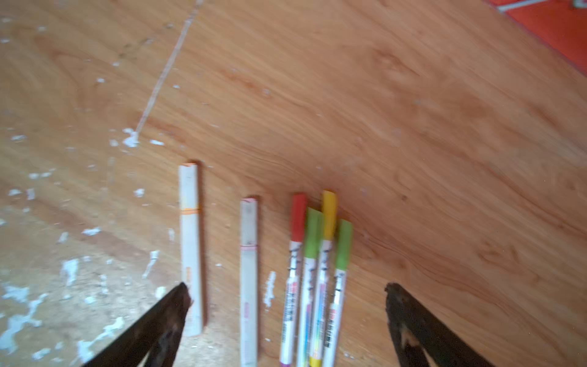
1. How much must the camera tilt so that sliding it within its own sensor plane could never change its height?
approximately 13°
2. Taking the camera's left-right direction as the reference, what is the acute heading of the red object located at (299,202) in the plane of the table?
approximately 89°
